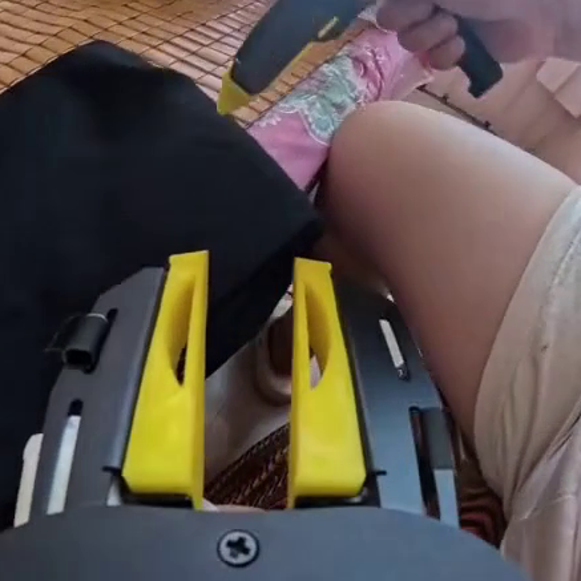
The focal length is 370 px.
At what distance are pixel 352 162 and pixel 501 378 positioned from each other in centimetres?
29.2

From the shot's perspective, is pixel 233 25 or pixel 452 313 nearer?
pixel 452 313

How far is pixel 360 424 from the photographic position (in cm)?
7.5

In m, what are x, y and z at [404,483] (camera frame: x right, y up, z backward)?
(0.022, -0.037, -0.065)

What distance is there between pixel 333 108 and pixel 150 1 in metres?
0.38

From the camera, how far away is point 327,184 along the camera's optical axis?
18.60 inches

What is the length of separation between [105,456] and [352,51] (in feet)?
2.19

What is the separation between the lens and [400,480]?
6.6cm

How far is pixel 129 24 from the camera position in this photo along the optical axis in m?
0.44

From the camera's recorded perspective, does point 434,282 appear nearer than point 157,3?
Yes

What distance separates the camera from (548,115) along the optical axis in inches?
61.00

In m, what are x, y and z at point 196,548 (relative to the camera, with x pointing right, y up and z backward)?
(-0.013, -0.038, -0.047)

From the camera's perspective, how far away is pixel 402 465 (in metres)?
0.07

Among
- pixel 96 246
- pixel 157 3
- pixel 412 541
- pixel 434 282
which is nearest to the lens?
pixel 412 541

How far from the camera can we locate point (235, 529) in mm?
51

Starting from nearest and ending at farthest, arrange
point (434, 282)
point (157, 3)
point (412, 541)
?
point (412, 541) → point (434, 282) → point (157, 3)

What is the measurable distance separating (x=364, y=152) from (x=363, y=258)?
0.428ft

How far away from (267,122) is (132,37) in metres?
0.26

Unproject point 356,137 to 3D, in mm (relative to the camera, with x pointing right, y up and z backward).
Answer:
(86, 188, -440)

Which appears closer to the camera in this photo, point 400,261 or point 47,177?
point 47,177

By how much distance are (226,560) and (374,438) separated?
0.121 feet

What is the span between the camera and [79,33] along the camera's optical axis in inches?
15.91

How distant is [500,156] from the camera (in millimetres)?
336
